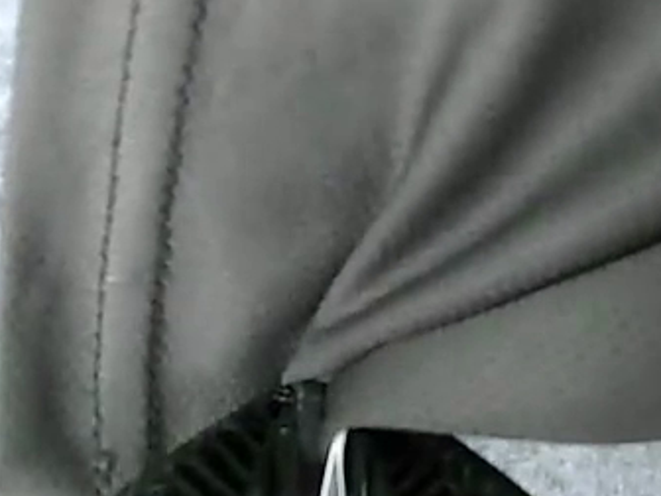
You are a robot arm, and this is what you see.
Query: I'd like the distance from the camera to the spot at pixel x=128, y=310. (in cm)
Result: roughly 11 centimeters
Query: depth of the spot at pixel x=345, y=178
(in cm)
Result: roughly 11 centimeters
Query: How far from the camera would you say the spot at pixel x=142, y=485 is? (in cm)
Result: roughly 10 centimeters
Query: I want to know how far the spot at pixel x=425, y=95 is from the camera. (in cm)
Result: roughly 10 centimeters
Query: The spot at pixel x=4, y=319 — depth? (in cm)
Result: roughly 12 centimeters
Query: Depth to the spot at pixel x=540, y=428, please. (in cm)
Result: roughly 11 centimeters
